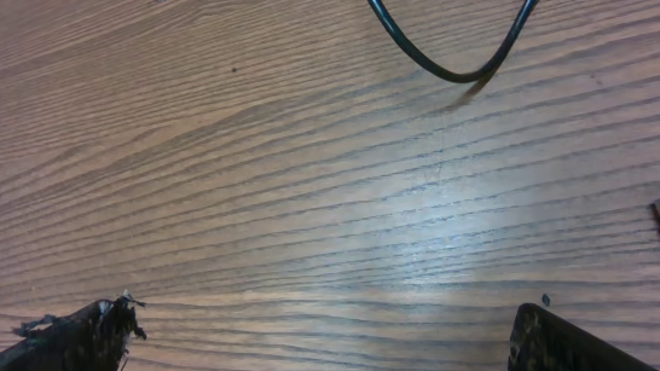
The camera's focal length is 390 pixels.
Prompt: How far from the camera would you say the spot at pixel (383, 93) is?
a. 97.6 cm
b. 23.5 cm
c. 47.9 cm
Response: b.

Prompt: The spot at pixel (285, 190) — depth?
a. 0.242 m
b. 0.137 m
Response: a.

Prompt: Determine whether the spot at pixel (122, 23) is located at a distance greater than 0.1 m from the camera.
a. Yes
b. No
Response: a.

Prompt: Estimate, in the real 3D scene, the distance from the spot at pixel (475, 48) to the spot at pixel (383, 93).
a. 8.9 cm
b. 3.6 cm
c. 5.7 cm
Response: c.

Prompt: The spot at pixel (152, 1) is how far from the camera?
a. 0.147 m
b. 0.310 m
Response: b.

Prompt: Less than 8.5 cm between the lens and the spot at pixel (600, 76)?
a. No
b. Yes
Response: a.

